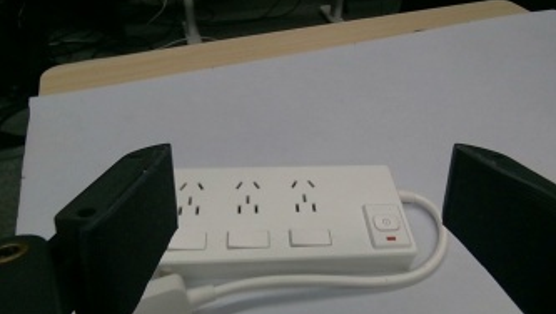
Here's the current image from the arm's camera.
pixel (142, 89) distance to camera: 40.9 centimeters
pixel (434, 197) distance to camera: 31.4 centimeters
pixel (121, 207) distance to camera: 7.5 centimeters
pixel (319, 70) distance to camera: 44.4 centimeters
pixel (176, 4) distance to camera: 182.9 centimeters
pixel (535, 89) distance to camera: 43.6 centimeters
